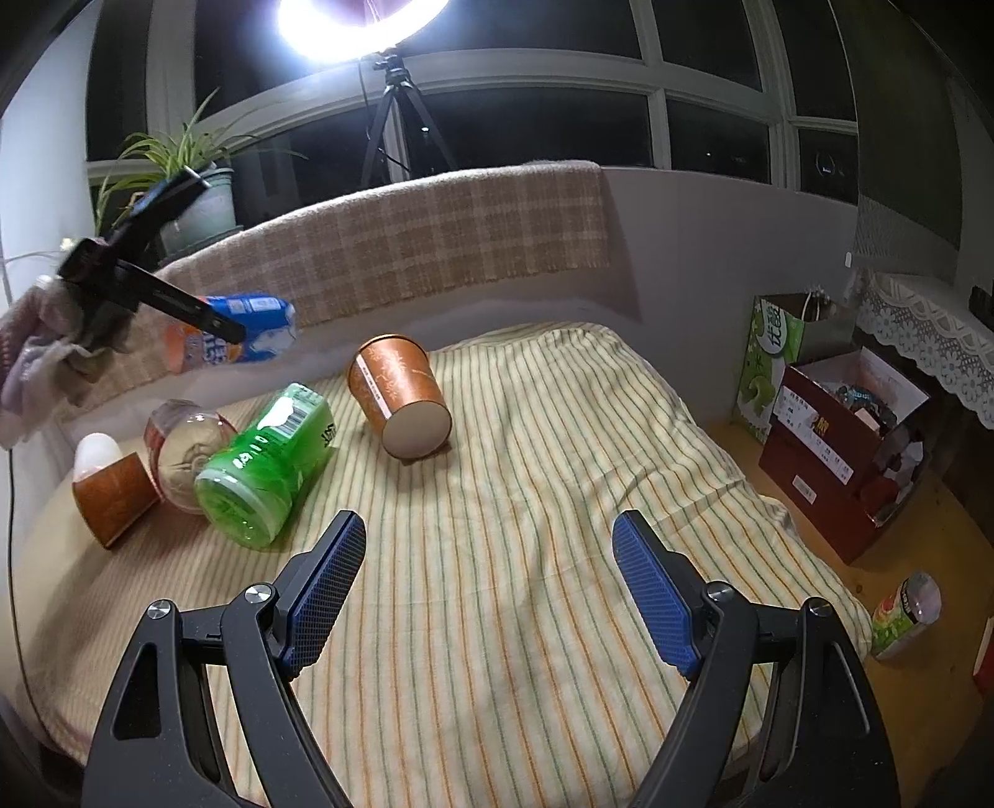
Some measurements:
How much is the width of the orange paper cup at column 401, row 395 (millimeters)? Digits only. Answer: 57
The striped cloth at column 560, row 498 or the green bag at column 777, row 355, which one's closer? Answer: striped cloth
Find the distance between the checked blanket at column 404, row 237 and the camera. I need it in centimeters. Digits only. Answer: 36.3
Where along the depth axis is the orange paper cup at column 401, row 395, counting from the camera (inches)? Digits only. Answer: 9.7
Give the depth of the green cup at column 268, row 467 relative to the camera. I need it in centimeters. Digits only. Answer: 20.7
